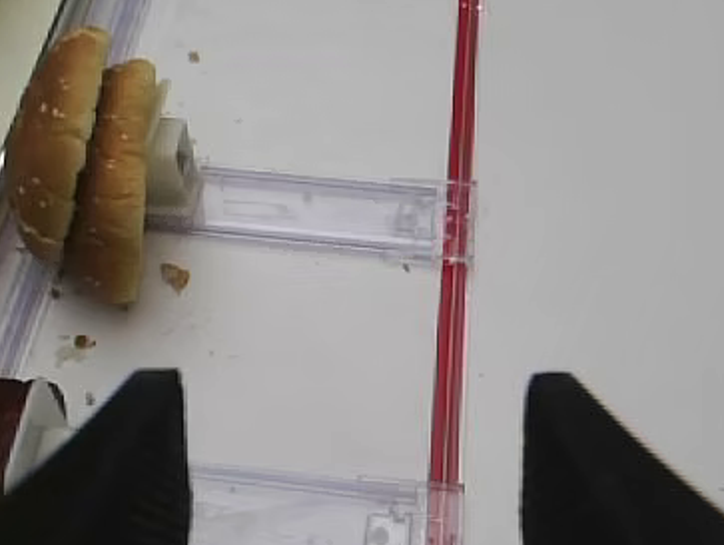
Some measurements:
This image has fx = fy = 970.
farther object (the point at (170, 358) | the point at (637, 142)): the point at (637, 142)
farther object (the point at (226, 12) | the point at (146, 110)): the point at (226, 12)
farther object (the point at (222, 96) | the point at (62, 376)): the point at (222, 96)
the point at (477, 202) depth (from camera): 40.9 cm
